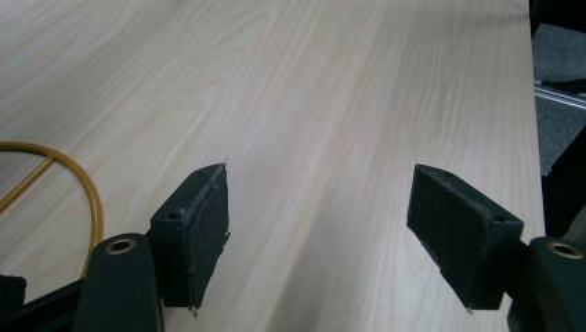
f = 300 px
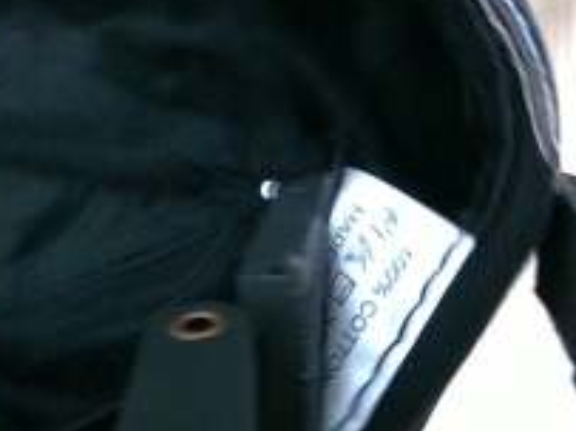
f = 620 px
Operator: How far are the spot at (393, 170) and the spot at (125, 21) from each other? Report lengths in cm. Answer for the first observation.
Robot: 26.4 cm
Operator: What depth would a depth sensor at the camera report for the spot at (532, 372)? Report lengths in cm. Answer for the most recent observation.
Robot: 17.1 cm
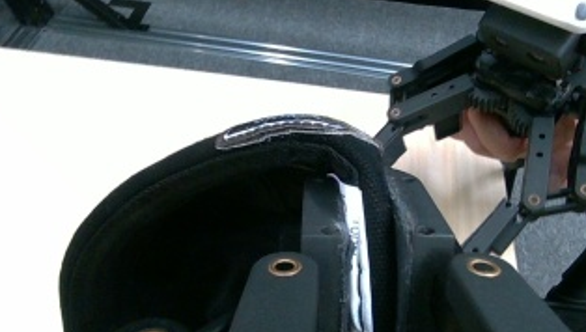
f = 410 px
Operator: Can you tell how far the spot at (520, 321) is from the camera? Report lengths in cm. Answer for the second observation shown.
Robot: 17.6 cm
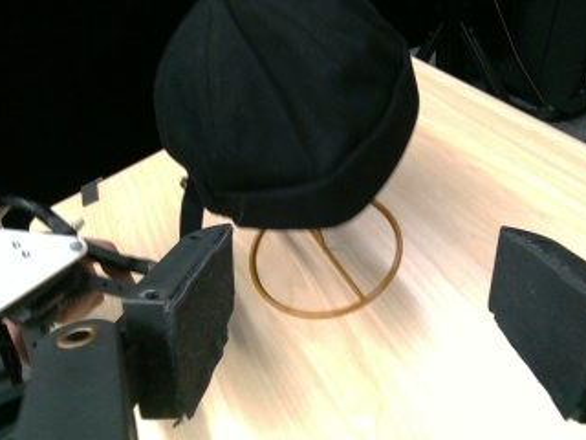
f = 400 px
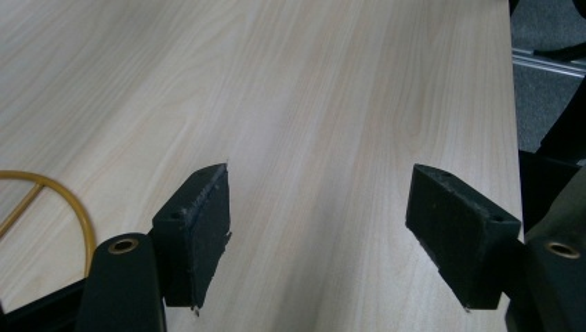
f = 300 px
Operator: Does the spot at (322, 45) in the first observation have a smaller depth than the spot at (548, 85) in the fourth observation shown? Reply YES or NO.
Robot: YES
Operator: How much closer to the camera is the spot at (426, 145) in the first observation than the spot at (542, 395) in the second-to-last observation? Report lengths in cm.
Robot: 7.2 cm
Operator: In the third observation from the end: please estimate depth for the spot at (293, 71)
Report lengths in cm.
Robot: 131.9 cm
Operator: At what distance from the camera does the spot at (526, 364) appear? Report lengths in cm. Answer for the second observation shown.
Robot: 17.2 cm
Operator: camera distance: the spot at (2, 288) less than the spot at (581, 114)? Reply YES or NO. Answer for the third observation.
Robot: NO
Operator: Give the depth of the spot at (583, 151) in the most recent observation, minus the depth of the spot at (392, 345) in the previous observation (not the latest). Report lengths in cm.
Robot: 10.6 cm
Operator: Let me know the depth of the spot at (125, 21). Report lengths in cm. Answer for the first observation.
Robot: 26.8 cm
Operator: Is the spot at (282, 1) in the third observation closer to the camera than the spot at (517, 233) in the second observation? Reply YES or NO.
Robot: NO
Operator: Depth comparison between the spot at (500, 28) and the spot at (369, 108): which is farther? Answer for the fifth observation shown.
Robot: the spot at (500, 28)
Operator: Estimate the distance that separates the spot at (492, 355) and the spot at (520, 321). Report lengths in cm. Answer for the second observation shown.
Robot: 1.3 cm
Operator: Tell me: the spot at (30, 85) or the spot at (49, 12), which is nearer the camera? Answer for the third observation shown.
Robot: the spot at (30, 85)
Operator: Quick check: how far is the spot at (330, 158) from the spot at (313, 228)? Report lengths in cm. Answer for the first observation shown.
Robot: 5.0 cm
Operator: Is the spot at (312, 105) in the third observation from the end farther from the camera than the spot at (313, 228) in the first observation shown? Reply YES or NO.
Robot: YES
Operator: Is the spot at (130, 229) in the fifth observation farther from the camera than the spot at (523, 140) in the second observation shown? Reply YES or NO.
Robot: YES
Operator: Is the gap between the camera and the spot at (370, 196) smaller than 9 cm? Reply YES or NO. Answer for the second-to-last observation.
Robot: NO
